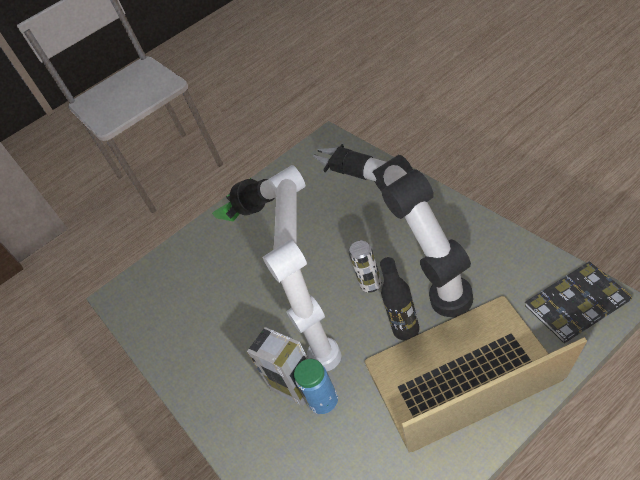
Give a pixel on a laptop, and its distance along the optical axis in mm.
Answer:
(463, 368), 1342 mm

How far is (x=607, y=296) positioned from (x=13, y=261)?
2.495 m

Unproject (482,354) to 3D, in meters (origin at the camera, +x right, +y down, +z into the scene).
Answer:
(0.334, 0.236, 1.353)

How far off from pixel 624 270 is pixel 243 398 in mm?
1398

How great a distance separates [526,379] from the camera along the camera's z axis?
1.150 meters

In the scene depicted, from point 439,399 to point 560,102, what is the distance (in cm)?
190.5

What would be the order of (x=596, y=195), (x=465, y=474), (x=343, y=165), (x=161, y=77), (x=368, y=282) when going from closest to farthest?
(x=465, y=474) → (x=368, y=282) → (x=343, y=165) → (x=596, y=195) → (x=161, y=77)

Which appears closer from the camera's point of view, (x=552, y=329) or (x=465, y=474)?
(x=465, y=474)

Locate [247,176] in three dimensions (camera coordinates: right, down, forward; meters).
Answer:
(-0.331, -0.290, 3.001)

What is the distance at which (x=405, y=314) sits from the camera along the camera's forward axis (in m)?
1.370

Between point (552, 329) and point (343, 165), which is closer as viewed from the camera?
point (552, 329)

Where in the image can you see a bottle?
(398,302)

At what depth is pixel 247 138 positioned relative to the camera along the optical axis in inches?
125.86

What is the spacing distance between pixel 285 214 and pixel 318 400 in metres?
0.382

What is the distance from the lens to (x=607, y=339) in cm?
131.8

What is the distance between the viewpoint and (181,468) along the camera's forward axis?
2.097 metres

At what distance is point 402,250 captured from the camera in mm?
1611

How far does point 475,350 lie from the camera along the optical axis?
1.362m

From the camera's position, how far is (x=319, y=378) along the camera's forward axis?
1.286 metres
